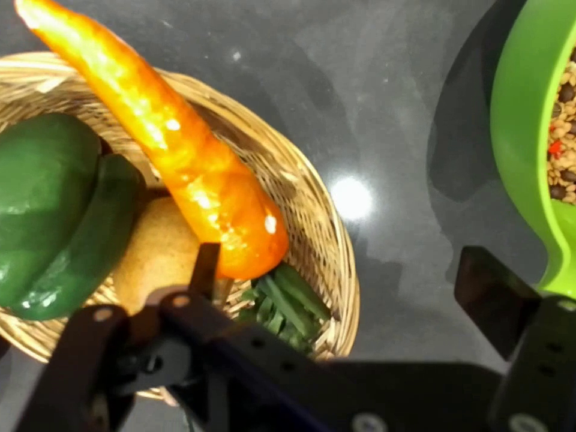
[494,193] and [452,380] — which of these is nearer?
[452,380]

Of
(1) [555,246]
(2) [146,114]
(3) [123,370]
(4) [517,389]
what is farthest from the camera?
(1) [555,246]

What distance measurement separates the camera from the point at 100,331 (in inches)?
3.83

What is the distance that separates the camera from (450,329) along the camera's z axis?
0.326 meters

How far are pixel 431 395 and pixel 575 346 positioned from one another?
3.4 centimetres

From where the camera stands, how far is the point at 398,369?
0.096m

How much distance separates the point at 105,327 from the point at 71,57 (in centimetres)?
10.0

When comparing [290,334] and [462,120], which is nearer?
[290,334]

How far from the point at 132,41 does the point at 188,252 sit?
0.119 meters

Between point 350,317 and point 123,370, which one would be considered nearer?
point 123,370

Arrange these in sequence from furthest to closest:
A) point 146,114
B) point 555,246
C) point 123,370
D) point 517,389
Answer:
1. point 555,246
2. point 146,114
3. point 123,370
4. point 517,389

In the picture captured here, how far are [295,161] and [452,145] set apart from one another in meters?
0.119

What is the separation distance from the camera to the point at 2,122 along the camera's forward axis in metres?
0.206

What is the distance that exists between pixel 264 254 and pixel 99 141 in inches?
3.84

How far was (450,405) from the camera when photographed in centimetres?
8.6

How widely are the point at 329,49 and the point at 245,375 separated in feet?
0.660

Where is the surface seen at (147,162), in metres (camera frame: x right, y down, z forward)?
(-0.078, -0.030, 0.239)

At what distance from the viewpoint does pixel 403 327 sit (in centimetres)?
32.2

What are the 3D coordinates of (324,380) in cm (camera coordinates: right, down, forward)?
(0.7, 3.0, 8.0)

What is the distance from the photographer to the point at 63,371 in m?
0.085

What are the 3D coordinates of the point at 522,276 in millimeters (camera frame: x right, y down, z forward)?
(160, 41, 312)

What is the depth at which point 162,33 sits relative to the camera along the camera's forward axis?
23.1 centimetres

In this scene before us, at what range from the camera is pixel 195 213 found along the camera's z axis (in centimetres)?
18.0
